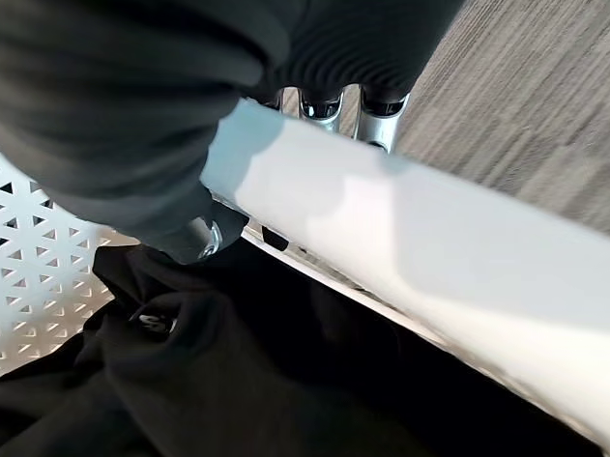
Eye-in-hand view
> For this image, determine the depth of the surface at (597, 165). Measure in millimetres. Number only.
577
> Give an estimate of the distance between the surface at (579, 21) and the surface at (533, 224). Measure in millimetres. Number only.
842
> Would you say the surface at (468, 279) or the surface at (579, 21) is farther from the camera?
surface at (579, 21)
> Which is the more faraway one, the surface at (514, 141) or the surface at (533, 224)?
surface at (514, 141)
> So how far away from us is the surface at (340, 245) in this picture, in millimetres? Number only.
81
